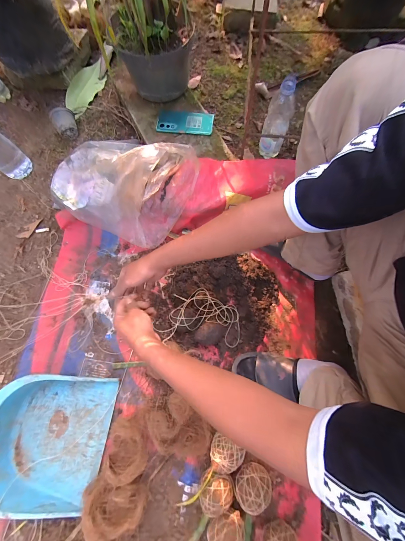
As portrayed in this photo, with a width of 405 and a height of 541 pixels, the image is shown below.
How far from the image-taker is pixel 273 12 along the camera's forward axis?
84.3 cm

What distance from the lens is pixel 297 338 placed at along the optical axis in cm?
60.5

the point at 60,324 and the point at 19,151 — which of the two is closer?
the point at 60,324

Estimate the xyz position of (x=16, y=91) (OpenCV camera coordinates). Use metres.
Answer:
(-0.655, -0.632, 0.787)

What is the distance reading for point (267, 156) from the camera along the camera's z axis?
72.3cm

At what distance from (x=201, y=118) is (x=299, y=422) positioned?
0.73 m

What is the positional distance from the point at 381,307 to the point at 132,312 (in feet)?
1.44

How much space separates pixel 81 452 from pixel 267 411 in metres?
0.49

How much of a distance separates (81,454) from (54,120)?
0.90m

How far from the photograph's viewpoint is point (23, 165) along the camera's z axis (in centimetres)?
73.5

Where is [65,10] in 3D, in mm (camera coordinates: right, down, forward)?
(-511, -967, 808)

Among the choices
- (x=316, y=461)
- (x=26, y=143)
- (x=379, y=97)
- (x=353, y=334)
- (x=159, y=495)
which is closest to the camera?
(x=316, y=461)

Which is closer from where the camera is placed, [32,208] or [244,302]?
[244,302]

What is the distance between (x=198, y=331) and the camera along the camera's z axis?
57.8 centimetres

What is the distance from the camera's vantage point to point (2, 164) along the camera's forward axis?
679 mm

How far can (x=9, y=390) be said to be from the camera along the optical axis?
0.50m

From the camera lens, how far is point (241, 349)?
0.60 metres

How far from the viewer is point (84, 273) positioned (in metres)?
0.65

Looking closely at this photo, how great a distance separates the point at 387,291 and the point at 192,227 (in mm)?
452

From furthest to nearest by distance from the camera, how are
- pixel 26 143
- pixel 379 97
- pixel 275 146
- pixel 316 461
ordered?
pixel 26 143 > pixel 275 146 > pixel 379 97 > pixel 316 461

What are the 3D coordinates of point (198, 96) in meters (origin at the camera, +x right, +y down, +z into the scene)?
(-0.013, -0.608, 0.776)

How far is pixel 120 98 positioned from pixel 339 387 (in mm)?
947

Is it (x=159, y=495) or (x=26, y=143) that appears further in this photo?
(x=26, y=143)
